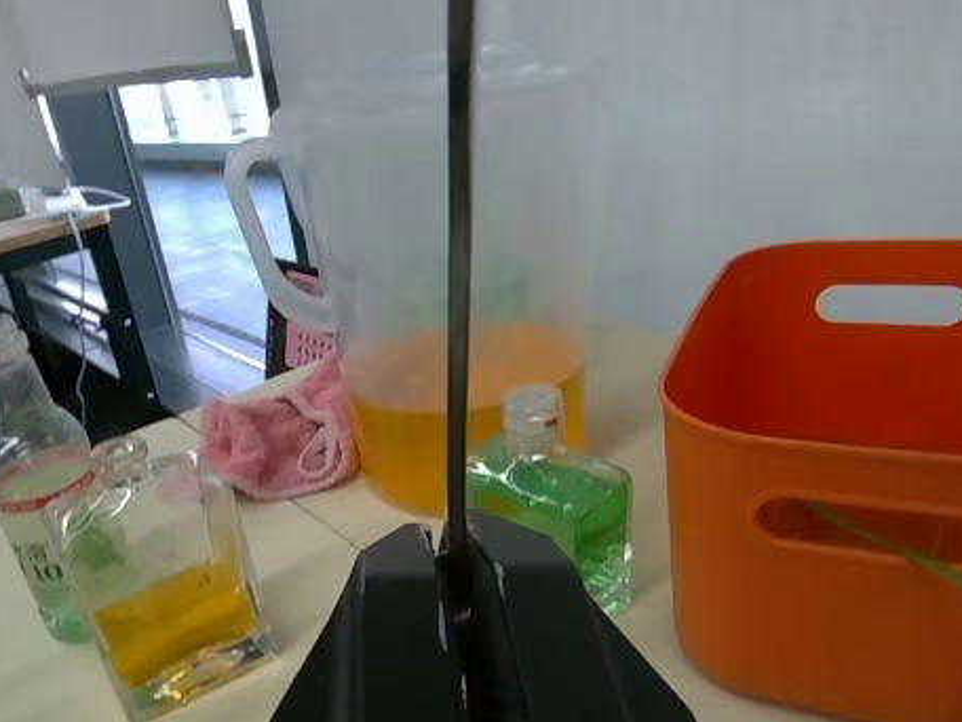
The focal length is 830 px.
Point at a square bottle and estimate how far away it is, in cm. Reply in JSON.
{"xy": [171, 585], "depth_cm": 42.4}
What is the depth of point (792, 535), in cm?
33.9
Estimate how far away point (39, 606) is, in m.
0.503
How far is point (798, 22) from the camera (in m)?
0.678
